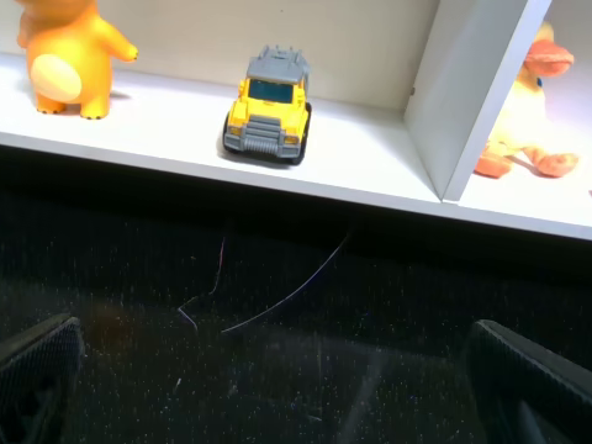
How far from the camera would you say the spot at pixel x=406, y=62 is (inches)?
16.9 in, roughly.
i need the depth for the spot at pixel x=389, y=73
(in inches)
I'd say 17.2 in.
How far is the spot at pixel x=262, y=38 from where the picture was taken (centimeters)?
42.1 cm, roughly.
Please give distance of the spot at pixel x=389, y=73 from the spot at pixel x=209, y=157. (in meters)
They're about 0.238 m apart.
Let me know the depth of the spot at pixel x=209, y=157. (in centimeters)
30.3 cm from the camera.
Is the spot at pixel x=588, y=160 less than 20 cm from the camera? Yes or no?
No
